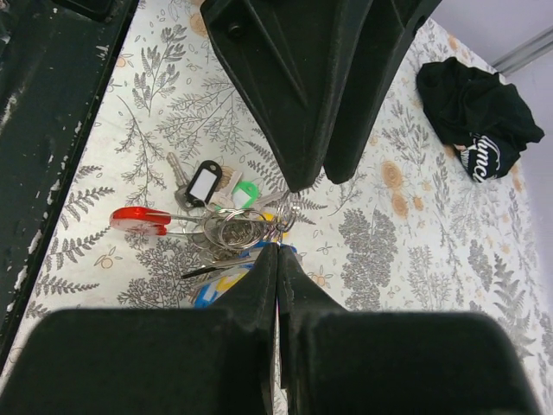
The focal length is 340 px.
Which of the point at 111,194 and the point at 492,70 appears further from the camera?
the point at 492,70

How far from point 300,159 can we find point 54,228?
0.628 feet

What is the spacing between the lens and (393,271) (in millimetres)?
390

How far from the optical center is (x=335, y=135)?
0.162m

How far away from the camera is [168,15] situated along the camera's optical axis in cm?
32.8

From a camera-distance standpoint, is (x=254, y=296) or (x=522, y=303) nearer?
(x=254, y=296)

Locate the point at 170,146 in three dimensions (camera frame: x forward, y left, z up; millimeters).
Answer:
(292, 94, 56)

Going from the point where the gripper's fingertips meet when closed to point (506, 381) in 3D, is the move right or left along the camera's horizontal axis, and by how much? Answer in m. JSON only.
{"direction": "right", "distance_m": 0.021}

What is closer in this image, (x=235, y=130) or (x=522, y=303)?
(x=235, y=130)

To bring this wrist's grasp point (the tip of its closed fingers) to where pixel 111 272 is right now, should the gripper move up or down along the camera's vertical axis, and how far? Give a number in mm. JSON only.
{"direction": "down", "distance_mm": 26}

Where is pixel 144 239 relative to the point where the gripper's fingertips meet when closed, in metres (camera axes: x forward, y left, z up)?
(0.111, 0.103, -0.003)

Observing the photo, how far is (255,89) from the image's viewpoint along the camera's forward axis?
0.468 feet

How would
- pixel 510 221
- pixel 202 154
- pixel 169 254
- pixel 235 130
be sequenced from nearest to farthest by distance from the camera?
pixel 169 254 → pixel 202 154 → pixel 235 130 → pixel 510 221

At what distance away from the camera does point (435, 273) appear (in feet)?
1.402

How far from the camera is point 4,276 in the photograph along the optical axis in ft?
0.692

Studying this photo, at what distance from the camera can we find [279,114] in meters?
0.139

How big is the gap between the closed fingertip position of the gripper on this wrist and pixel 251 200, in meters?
0.170

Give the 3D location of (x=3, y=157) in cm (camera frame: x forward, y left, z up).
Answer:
(22.7, 18.8, 3.6)

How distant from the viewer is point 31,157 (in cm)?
23.6

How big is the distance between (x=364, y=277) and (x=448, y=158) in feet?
0.897

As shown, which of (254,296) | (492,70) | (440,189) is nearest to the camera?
(254,296)

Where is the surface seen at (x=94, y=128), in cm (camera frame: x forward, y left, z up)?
(26.3, 14.5, 6.5)

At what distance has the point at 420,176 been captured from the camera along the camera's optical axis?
1.533ft

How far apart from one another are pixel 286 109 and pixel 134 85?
0.693 feet

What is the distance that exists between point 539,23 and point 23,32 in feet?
2.812

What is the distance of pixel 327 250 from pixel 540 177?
0.542 metres

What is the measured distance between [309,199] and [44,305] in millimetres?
242
